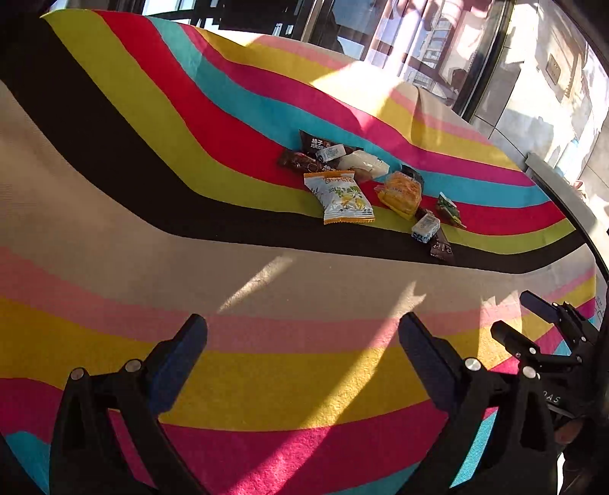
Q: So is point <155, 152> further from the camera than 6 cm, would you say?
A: yes
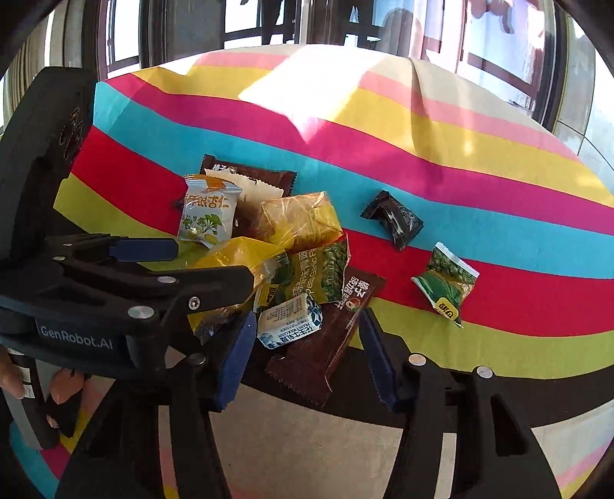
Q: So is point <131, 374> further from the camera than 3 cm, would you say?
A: yes
